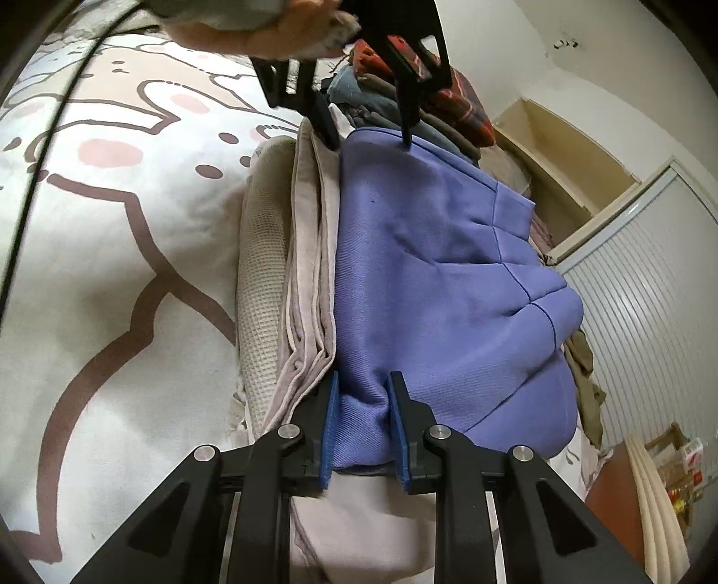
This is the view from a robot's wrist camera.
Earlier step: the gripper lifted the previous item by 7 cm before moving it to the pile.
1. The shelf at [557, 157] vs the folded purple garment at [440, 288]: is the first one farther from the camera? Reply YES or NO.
YES
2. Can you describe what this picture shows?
A black gripper is at a bundle of folded fabric on a bed with a cartoon-print cover, with another gripper above it and more clothes piled behind.
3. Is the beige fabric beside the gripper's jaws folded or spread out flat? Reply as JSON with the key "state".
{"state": "folded"}
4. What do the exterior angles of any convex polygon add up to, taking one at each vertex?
They always add up to 360 degrees.
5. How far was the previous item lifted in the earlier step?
7 cm
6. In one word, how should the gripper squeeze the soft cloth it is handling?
Gently
